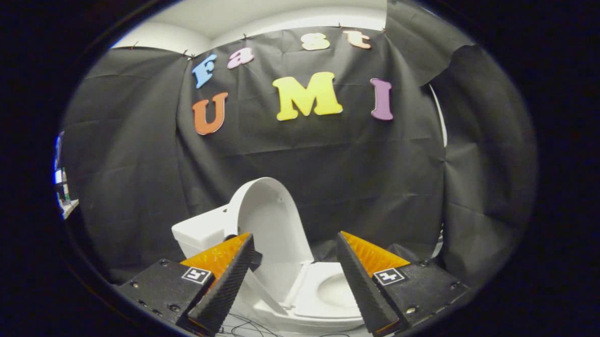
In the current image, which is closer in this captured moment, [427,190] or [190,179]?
[427,190]

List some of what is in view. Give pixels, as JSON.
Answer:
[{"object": "toilet seat", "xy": [327, 291]}, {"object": "cistern", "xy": [201, 230]}]

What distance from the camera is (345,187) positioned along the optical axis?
0.97 metres

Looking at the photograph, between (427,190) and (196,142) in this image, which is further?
(196,142)

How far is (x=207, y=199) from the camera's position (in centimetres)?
103.1

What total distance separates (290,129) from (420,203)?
995mm

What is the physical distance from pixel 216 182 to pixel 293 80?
36.14 inches

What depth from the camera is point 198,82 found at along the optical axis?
0.93m

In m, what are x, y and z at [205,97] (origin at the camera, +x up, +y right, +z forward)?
(0.618, -0.709, 0.963)

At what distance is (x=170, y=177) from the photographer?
36.66 inches

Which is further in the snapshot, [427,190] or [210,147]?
[210,147]

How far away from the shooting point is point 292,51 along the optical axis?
34.15 inches

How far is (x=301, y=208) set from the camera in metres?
1.02

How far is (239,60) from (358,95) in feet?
3.04

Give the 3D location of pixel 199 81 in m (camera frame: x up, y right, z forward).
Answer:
(0.810, -0.808, 0.929)

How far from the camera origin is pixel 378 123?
0.89 meters

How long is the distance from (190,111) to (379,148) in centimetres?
138.6

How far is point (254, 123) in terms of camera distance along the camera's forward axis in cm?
96.7
